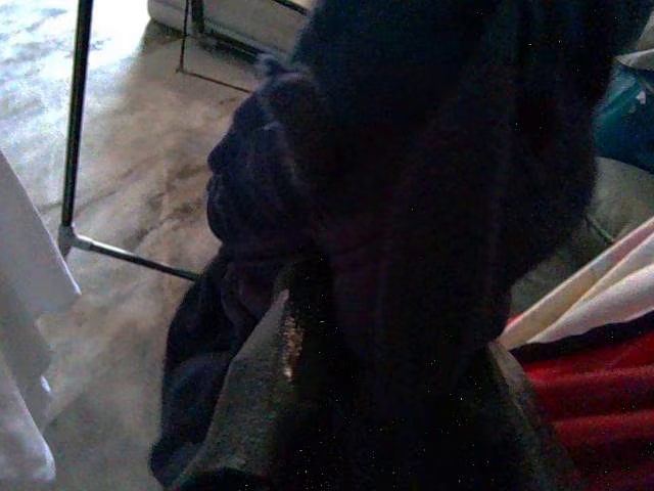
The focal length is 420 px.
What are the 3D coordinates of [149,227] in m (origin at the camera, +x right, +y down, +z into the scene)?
(-0.368, -0.031, 0.854)

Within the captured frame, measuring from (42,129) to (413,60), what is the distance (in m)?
1.05

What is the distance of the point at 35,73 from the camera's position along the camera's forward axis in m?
0.95

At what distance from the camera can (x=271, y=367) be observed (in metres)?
0.06

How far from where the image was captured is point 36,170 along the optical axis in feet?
2.71

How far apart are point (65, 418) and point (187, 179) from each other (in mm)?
532

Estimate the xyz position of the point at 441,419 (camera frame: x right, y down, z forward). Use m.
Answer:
(0.017, 0.026, 0.060)

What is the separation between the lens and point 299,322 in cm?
6.5

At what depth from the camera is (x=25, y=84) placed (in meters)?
0.93

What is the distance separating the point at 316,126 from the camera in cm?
6.7

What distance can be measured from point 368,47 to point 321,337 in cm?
4.5

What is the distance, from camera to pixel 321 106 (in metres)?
0.07

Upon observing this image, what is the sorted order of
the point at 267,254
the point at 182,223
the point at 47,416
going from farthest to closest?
1. the point at 182,223
2. the point at 47,416
3. the point at 267,254

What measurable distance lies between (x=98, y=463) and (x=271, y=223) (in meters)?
0.71

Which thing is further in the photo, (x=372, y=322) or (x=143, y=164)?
(x=143, y=164)

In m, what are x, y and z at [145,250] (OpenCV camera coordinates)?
(-0.362, 0.015, 0.823)

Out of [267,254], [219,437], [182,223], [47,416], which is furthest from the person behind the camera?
[182,223]

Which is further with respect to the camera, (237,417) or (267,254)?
(267,254)

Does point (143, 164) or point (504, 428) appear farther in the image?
point (143, 164)

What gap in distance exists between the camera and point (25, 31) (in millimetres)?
1010

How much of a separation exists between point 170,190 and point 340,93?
93.4cm

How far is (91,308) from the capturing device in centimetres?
74.7

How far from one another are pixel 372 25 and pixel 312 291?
4.3 centimetres
